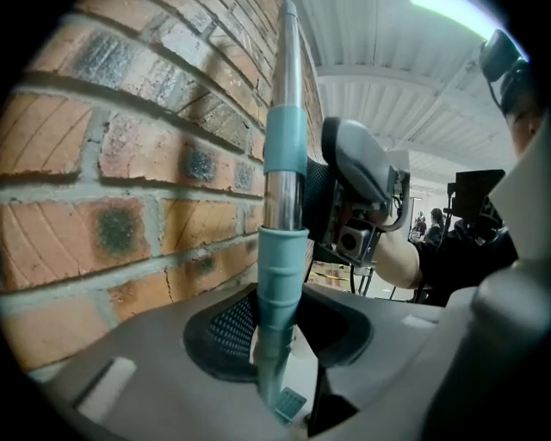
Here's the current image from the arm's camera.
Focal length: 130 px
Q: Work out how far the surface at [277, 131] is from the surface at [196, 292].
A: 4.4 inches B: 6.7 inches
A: B: 6.7 inches
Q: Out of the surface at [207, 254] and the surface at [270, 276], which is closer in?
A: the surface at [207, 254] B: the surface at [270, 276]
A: B: the surface at [270, 276]
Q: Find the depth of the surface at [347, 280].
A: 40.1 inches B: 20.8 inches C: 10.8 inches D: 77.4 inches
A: A: 40.1 inches
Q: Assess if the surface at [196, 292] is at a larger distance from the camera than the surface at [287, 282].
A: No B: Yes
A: B: Yes
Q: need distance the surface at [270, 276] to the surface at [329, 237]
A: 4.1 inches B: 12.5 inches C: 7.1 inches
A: A: 4.1 inches
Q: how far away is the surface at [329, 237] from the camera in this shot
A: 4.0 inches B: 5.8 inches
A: B: 5.8 inches
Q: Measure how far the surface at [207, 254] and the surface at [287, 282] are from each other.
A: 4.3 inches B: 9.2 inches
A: A: 4.3 inches
